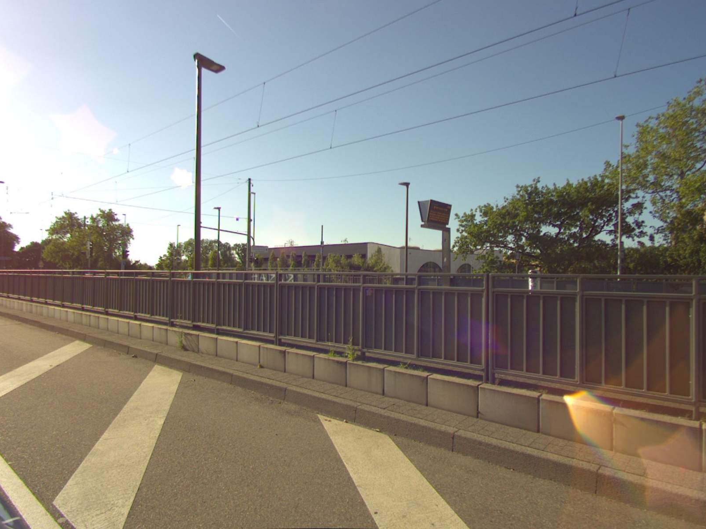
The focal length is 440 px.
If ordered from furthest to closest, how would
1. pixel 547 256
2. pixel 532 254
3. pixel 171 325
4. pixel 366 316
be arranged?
pixel 532 254
pixel 547 256
pixel 171 325
pixel 366 316

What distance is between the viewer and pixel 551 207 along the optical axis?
102ft

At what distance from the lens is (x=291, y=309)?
5588 millimetres

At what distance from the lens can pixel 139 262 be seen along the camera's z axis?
254 ft

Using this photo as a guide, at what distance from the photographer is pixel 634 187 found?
26.7 metres

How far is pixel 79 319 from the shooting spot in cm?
982

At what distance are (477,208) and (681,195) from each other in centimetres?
1173

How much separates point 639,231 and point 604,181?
453cm

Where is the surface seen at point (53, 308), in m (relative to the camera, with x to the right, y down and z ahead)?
(-7.85, 1.11, 11.05)

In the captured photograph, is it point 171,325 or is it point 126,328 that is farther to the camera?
point 126,328

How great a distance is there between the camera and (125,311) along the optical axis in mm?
8604

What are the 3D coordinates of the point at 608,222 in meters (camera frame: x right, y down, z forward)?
(18.15, -2.93, 32.70)

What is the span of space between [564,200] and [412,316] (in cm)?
2896

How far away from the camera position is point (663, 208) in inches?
1013

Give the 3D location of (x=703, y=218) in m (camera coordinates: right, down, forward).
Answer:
(17.89, -2.28, 23.81)

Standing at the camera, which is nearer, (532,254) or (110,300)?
(110,300)

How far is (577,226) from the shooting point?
3235cm

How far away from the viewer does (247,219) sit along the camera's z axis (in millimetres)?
48785

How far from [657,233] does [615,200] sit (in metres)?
3.09

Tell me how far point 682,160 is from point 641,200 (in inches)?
227

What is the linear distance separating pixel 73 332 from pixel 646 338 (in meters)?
9.79

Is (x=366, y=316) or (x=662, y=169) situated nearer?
(x=366, y=316)

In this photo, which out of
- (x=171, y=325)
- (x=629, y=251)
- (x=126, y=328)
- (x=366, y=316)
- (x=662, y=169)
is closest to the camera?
(x=366, y=316)
